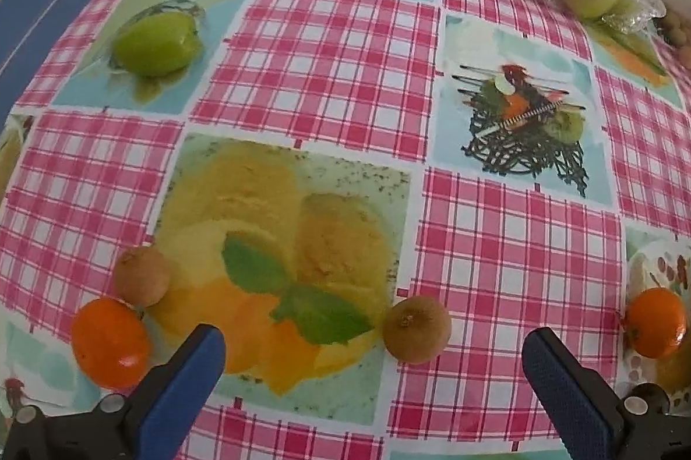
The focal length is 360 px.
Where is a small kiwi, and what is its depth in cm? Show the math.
Position in the image: (418, 323)
Edge pixels: (382, 330), (451, 330)
Size in the image = 451 - 382 = 69 px
Actual size ≈ 2.6 cm
Distance from the camera = focal length * actual size / size in the image = 360 * 2.6 / 69 = 13.6 cm
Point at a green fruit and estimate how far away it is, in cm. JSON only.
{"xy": [159, 45], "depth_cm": 14.9}
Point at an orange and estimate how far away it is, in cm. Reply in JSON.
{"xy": [654, 321], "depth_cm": 13.0}
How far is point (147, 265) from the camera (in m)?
0.12
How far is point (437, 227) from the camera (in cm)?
16.1
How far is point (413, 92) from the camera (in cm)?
18.3
